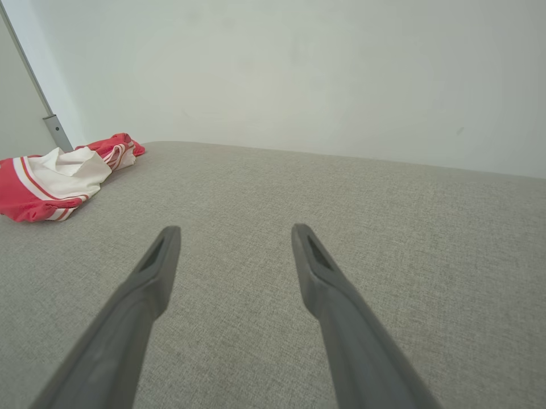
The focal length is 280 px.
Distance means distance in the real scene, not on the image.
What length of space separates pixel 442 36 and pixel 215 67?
0.412 m

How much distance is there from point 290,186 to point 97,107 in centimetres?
86.1

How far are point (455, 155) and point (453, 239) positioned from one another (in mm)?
313

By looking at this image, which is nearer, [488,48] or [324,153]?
[488,48]

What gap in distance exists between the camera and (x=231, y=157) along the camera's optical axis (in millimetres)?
419

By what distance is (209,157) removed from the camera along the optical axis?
16.84 inches

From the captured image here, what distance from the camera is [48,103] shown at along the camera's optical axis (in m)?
0.867

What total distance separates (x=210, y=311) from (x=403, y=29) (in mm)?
463

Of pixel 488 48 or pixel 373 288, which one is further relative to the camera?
pixel 488 48

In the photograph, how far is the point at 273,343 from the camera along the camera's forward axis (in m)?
0.160

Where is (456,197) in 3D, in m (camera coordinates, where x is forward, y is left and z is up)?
(0.269, -0.167, 0.007)

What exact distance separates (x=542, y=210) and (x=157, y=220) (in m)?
0.343

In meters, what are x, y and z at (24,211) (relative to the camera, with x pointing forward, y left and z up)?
(0.307, 0.303, -0.008)

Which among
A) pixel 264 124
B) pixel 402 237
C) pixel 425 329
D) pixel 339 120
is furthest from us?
pixel 264 124

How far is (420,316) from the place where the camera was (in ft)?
0.544

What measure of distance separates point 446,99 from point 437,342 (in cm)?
40.4

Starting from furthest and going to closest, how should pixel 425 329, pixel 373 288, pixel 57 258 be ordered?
1. pixel 57 258
2. pixel 373 288
3. pixel 425 329

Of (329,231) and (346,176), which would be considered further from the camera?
(346,176)

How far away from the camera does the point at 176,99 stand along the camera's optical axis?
68.4cm

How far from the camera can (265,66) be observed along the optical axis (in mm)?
537

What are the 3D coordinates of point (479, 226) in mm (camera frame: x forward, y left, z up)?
(228, -160, -17)

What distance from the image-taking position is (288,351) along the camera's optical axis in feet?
0.512

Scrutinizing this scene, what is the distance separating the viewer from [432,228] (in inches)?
9.05
